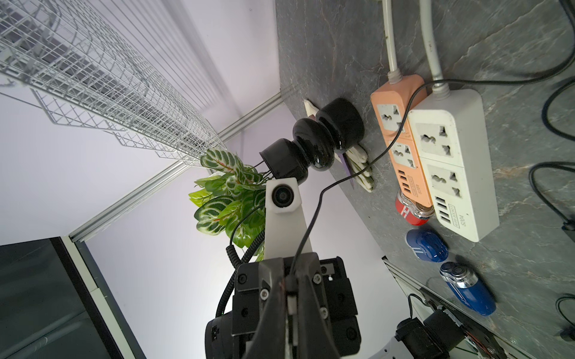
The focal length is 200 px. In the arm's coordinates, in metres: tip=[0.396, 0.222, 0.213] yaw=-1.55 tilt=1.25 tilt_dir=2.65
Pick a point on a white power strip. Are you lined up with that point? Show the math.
White power strip: pixel (448, 121)
Going straight down, the gripper lands: right of the picture
Offset right in the picture ≈ -0.008 m
Offset up in the picture ≈ -0.066 m
Picture right, in the arm's axes = (cos(yaw), sin(yaw)) = (cos(-1.55), sin(-1.55)) = (0.021, -1.000)
Picture up, in the arm's axes = (-sin(yaw), cos(yaw)) = (1.000, 0.021)
Move = offset right × picture right + offset up × picture up = -0.008 × (0.021, -1.000) + (-0.066) × (1.000, 0.021) = (-0.066, 0.007) m
New position = tip + move = (0.396, 0.222) + (-0.066, 0.007) = (0.330, 0.229) m
Distance to move = √((-0.066)² + 0.007²) = 0.066 m
Lined up (within 0.02 m)? 0.066 ≥ 0.02, so no
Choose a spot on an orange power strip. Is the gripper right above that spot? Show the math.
Orange power strip: pixel (390, 99)
Going straight down, the gripper lands: right of the picture
Offset right in the picture ≈ -0.057 m
Offset up in the picture ≈ -0.108 m
Picture right, in the arm's axes = (cos(yaw), sin(yaw)) = (cos(-1.55), sin(-1.55)) = (0.021, -1.000)
Picture up, in the arm's axes = (-sin(yaw), cos(yaw)) = (1.000, 0.021)
Move = offset right × picture right + offset up × picture up = -0.057 × (0.021, -1.000) + (-0.108) × (1.000, 0.021) = (-0.109, 0.055) m
New position = tip + move = (0.396, 0.222) + (-0.109, 0.055) = (0.287, 0.277) m
Distance to move = √((-0.109)² + 0.055²) = 0.122 m
Lined up (within 0.02 m)? 0.122 ≥ 0.02, so no
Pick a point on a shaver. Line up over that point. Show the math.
Shaver: pixel (470, 289)
Going straight down, the gripper lands: right of the picture
Offset right in the picture ≈ 0.219 m, after correcting for the viewing angle (in raw pixels, the point is left of the landing spot)
Offset up in the picture ≈ -0.220 m
Picture right, in the arm's axes = (cos(yaw), sin(yaw)) = (cos(-1.55), sin(-1.55)) = (0.021, -1.000)
Picture up, in the arm's axes = (-sin(yaw), cos(yaw)) = (1.000, 0.021)
Move = offset right × picture right + offset up × picture up = 0.219 × (0.021, -1.000) + (-0.220) × (1.000, 0.021) = (-0.215, -0.224) m
New position = tip + move = (0.396, 0.222) + (-0.215, -0.224) = (0.181, -0.002) m
Distance to move = √((-0.215)² + (-0.224)²) = 0.310 m
Already lined up (within 0.02 m)? 0.310 ≥ 0.02, so no
